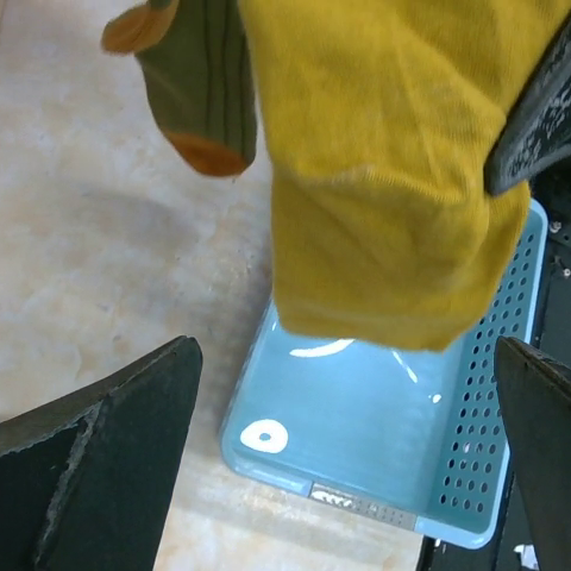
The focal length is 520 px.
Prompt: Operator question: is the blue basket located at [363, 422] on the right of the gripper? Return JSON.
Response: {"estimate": true}

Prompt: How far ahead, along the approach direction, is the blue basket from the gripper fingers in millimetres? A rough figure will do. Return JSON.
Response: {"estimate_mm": 111}

